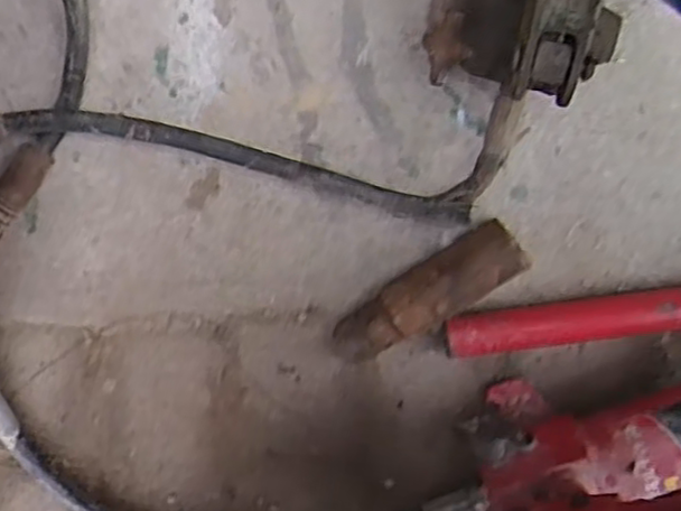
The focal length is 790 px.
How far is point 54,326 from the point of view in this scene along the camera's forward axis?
0.59m

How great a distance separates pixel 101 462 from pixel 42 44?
0.31 metres

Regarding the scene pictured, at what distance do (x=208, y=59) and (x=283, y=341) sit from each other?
0.21m

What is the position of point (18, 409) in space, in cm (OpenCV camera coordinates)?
(-24.5, 11.7, 59.3)

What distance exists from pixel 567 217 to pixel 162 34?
1.005ft

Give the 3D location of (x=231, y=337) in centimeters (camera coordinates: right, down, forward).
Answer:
(-8.1, 6.1, 58.5)

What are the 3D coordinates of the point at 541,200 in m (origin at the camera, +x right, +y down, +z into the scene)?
(0.139, -0.038, 0.558)

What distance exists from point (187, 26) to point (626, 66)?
29.3cm

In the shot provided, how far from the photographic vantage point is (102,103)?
1.797 feet

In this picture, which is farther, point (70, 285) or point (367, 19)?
point (70, 285)

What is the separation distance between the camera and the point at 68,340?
0.59 metres

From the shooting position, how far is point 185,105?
1.794 ft

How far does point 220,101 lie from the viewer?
546mm

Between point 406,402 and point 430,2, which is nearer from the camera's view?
point 430,2

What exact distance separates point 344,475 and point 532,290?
191mm

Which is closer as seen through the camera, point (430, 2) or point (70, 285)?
point (430, 2)

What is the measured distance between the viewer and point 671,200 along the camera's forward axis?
1.825ft

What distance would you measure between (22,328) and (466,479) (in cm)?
34.8

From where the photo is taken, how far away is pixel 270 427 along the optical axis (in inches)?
23.00

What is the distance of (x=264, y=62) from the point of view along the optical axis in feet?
1.76

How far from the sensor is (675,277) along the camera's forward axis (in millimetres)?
565
